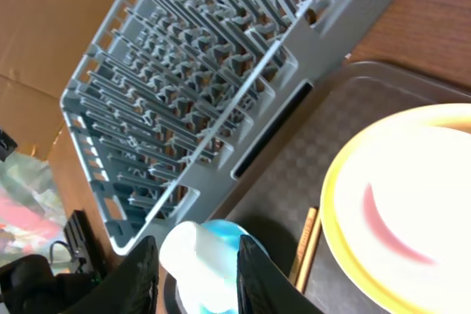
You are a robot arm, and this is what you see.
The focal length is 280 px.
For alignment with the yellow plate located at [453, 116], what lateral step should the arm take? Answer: right: 217mm
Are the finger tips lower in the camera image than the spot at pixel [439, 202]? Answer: yes
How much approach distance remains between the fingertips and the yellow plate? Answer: approx. 158mm
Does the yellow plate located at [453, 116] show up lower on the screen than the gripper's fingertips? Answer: no
